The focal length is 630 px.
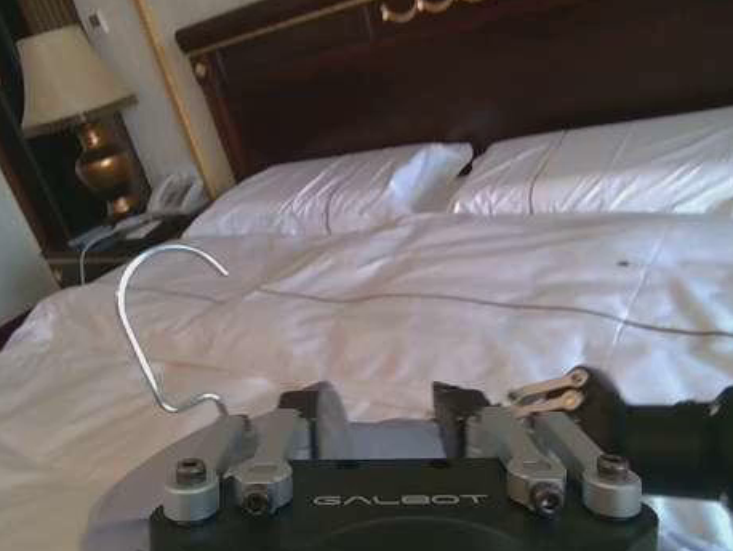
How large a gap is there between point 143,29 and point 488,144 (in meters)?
1.410

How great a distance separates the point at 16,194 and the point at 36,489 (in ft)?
9.630

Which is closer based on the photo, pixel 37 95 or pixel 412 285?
pixel 412 285

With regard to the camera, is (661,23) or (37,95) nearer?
(661,23)

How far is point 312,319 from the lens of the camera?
104.9cm

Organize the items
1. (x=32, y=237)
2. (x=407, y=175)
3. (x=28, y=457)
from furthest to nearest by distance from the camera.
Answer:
1. (x=32, y=237)
2. (x=407, y=175)
3. (x=28, y=457)

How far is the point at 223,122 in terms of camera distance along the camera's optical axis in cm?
222.8

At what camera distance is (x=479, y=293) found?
944 millimetres

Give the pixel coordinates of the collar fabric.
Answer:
(384, 431)

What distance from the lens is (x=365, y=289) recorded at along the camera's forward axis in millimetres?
1082

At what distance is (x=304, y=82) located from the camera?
199.4cm

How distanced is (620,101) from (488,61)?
34.8 centimetres

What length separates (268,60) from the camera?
2.022 m

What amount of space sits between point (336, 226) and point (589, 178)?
0.663m

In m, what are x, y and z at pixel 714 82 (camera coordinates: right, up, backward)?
(0.787, 0.437, -1.431)

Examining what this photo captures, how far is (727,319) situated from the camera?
0.757 metres

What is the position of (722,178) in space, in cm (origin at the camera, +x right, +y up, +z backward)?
(62.6, 17.1, -111.8)

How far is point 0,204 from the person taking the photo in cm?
336.8
